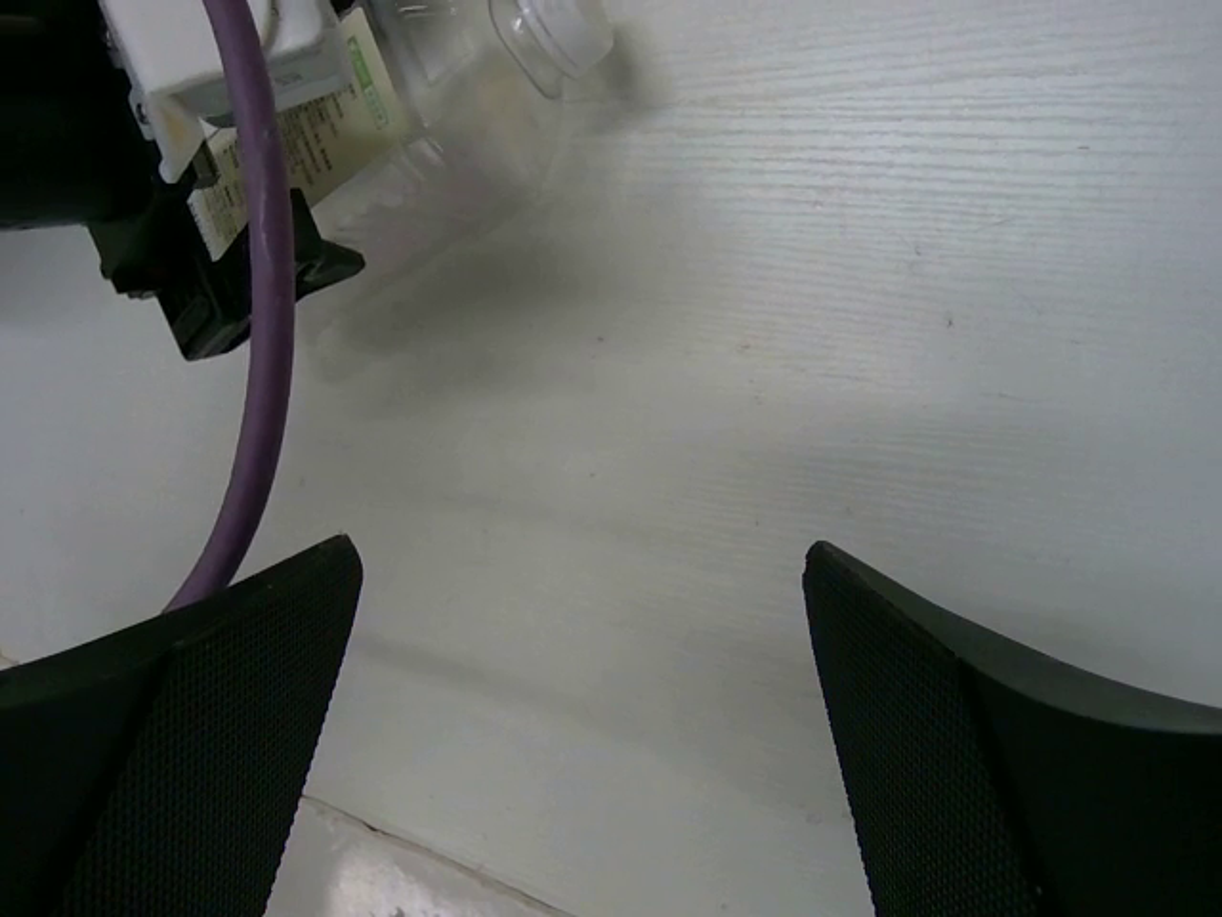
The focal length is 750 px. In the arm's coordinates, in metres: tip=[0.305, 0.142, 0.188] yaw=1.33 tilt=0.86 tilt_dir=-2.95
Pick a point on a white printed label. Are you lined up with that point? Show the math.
White printed label: at (346, 128)
Where the gripper would land if lowered vertically: (787, 463)
Gap right in the picture ≈ -0.149 m
Gap up in the picture ≈ 0.126 m
Picture right, in the arm's axes = (cos(yaw), sin(yaw)) = (cos(1.33), sin(1.33)) = (0.238, 0.971)
Picture up, in the arm's axes = (-sin(yaw), cos(yaw)) = (-0.971, 0.238)
Move = gap right × picture right + gap up × picture up = -0.149 × (0.238, 0.971) + 0.126 × (-0.971, 0.238) = (-0.158, -0.115) m
Target = tip + move = (0.305, 0.142) + (-0.158, -0.115) = (0.147, 0.027) m
Distance to move = √((-0.158)² + (-0.115)²) = 0.195 m
Lined up (within 0.02 m)? 0.195 ≥ 0.02, so no
